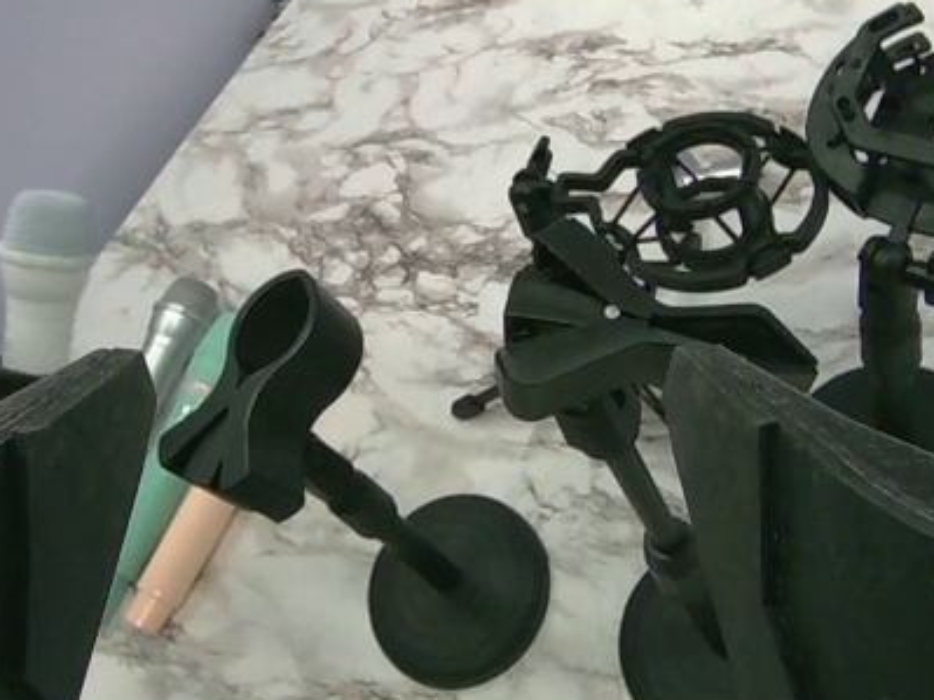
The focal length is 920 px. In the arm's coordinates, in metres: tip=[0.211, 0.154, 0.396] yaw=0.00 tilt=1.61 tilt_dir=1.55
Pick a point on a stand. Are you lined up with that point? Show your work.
Stand: pixel (462, 581)
Going straight down, the gripper lands: below the image
Gap right in the image ≈ -0.133 m
Gap up in the image ≈ 0.126 m
Image right, in the arm's axes = (cos(yaw), sin(yaw)) = (cos(0.00), sin(0.00)) = (1.000, 0.000)
Image up, in the arm's axes = (-sin(yaw), cos(yaw)) = (0.000, 1.000)
Move = gap right × image right + gap up × image up = -0.133 × (1.000, 0.000) + 0.126 × (0.000, 1.000) = (-0.133, 0.126) m
Target = tip + move = (0.211, 0.154) + (-0.133, 0.126) = (0.078, 0.280) m
Distance to move = √((-0.133)² + 0.126²) = 0.183 m
Lined up (within 0.02 m)? 0.183 ≥ 0.02, so no
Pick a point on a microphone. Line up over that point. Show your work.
Microphone: pixel (50, 242)
Going straight down, the gripper lands: below the image
Gap right in the image ≈ -0.271 m
Gap up in the image ≈ 0.244 m
Image right, in the arm's axes = (cos(yaw), sin(yaw)) = (cos(0.00), sin(0.00)) = (1.000, 0.000)
Image up, in the arm's axes = (-sin(yaw), cos(yaw)) = (0.000, 1.000)
Move = gap right × image right + gap up × image up = -0.271 × (1.000, 0.000) + 0.244 × (0.000, 1.000) = (-0.271, 0.244) m
Target = tip + move = (0.211, 0.154) + (-0.271, 0.244) = (-0.060, 0.398) m
Distance to move = √((-0.271)² + 0.244²) = 0.365 m
Lined up before the move (within 0.02 m)? 0.365 ≥ 0.02, so no
